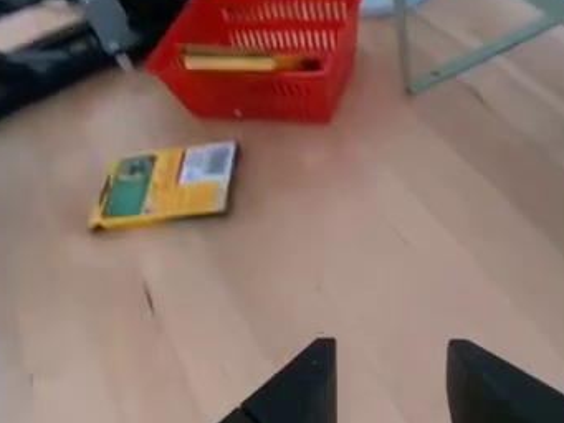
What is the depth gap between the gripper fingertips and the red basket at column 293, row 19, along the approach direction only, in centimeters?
41.0
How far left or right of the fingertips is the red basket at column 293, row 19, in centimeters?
left 5.9
